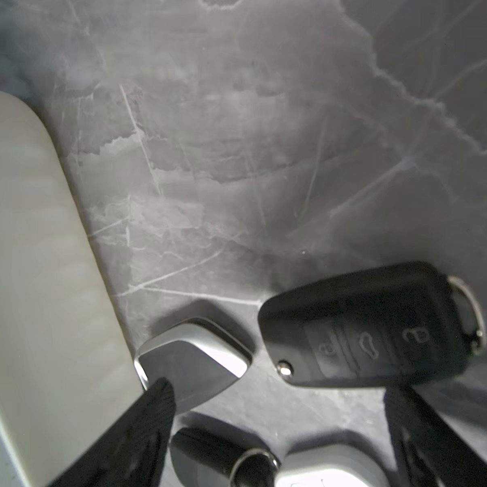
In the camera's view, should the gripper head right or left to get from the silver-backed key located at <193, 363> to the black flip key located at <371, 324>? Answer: right
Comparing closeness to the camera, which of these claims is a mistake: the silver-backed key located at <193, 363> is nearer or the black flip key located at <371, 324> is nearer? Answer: the silver-backed key is nearer
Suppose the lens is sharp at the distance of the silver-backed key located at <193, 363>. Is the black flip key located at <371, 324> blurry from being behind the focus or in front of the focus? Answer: in front of the focus
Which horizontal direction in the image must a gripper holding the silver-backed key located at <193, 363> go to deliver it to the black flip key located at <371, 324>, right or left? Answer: right
